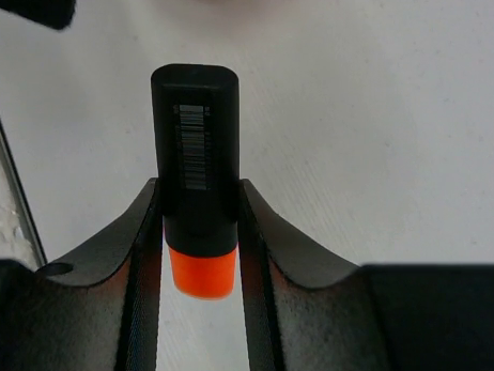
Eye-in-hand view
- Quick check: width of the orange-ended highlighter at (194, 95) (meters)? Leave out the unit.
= 0.025
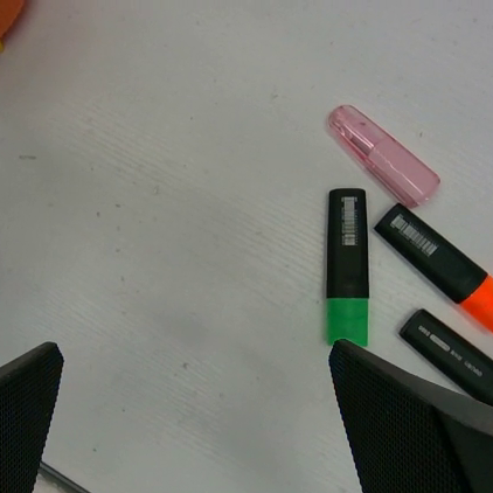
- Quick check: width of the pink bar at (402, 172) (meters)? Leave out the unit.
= 0.025
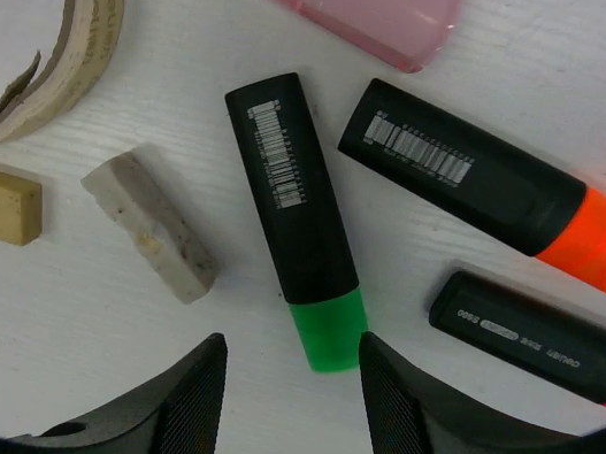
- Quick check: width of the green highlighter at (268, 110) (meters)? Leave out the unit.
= 0.026
